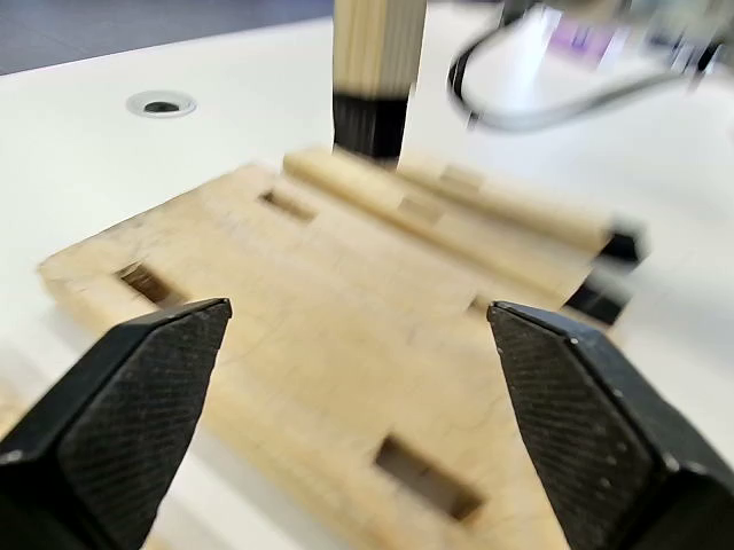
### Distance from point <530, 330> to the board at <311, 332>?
approx. 9.8 centimeters

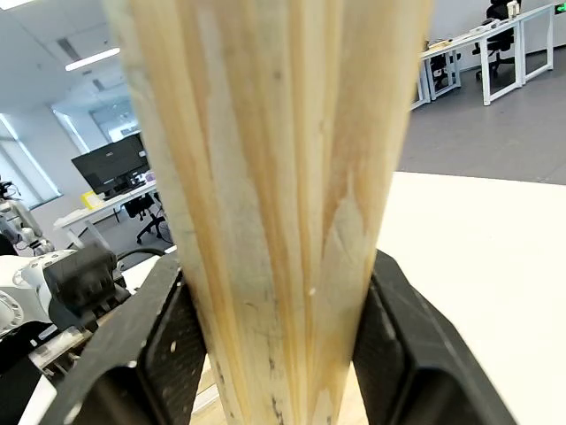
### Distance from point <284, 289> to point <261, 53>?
approx. 4.4 centimeters

